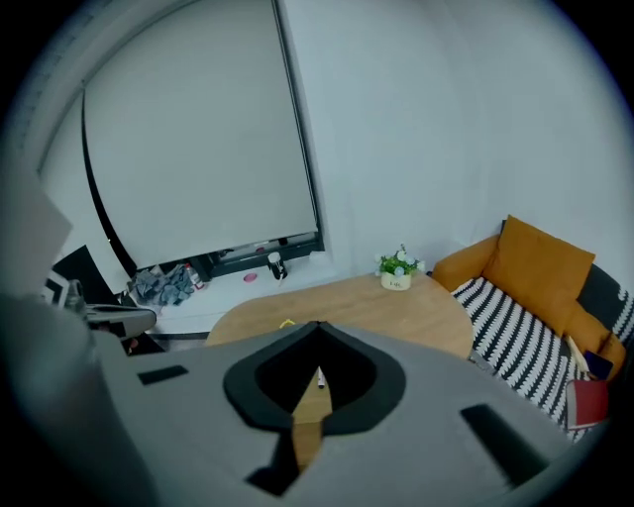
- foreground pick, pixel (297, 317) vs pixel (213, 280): pixel (297, 317)
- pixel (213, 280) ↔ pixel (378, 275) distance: 1.12 metres
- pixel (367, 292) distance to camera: 0.60 metres
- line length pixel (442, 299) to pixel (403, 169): 0.60 metres
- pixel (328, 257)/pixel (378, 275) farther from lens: pixel (328, 257)
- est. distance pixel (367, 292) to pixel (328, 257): 0.41 metres
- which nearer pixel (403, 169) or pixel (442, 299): pixel (442, 299)
